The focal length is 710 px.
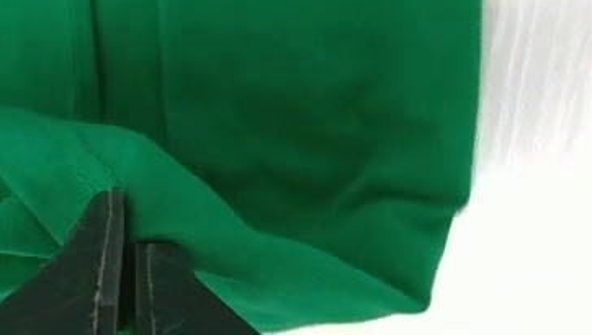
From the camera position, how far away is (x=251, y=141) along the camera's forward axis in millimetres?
241

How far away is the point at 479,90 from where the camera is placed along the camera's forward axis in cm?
22.5

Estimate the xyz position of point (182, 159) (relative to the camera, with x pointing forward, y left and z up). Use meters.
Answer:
(0.246, 0.040, 0.003)

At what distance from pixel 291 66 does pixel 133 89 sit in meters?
0.060

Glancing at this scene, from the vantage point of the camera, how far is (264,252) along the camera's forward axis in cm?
15.7

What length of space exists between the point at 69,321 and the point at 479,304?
17.9 centimetres

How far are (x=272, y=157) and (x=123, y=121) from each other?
0.189ft

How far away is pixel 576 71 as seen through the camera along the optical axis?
0.713 feet

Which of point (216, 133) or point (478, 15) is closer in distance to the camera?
point (478, 15)

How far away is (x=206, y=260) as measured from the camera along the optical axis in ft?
0.464

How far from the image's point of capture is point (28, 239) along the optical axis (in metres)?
0.161

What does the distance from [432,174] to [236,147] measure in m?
0.063

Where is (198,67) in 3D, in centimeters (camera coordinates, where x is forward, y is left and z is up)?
(23.9, 3.4, 3.4)

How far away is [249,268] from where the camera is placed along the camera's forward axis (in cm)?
15.2

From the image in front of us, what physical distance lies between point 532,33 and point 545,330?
91mm

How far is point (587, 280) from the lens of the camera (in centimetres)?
23.1

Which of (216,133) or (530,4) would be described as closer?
(530,4)

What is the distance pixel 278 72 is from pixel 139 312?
0.149 m

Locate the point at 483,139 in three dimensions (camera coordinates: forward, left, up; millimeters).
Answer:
(229, -54, 9)

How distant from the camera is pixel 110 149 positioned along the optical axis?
16.8cm
